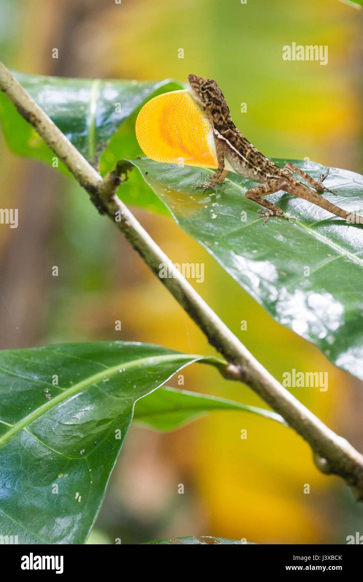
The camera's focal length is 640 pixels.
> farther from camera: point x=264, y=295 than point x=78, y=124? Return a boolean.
False
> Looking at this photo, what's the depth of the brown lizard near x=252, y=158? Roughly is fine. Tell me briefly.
Approximately 19 centimeters.
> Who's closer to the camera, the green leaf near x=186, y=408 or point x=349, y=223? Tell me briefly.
It's point x=349, y=223.
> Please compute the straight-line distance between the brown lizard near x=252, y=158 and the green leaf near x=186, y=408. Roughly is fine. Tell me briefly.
Just about 8 centimeters.
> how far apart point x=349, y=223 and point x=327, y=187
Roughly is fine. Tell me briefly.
About 2 centimeters apart.
